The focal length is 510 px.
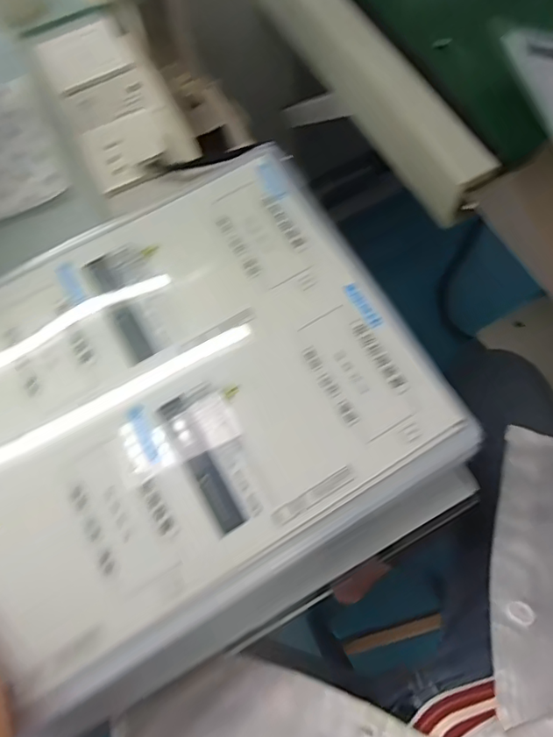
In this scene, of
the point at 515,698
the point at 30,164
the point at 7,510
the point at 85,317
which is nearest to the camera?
the point at 515,698

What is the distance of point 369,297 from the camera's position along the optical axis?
1.245 feet

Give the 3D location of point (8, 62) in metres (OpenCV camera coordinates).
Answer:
(-0.310, -0.354, 0.581)

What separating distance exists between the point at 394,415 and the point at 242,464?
0.109 meters

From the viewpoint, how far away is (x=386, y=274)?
91.9cm

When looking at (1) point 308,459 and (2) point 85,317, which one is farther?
(2) point 85,317

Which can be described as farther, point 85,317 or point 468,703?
point 85,317

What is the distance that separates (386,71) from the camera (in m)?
0.492

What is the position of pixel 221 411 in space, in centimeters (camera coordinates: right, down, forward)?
(-3.8, 2.9, 35.9)

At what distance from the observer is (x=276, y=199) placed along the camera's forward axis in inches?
16.02

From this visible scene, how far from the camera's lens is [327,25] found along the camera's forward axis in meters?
0.517

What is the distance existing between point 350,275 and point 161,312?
14.5cm

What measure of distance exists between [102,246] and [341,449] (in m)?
0.243

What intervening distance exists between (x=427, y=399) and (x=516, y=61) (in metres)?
0.355

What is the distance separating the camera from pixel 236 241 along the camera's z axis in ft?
1.315

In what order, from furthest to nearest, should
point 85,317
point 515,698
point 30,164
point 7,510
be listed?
point 30,164, point 85,317, point 7,510, point 515,698

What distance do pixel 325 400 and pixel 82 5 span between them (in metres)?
0.592

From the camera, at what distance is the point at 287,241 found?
0.399 m

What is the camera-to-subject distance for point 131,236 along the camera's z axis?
16.00 inches

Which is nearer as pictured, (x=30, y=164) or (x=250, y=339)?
(x=250, y=339)

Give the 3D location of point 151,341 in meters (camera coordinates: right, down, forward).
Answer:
(-0.092, -0.021, 0.381)

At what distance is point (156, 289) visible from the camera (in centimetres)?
39.2

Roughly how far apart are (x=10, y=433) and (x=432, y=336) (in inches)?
30.01
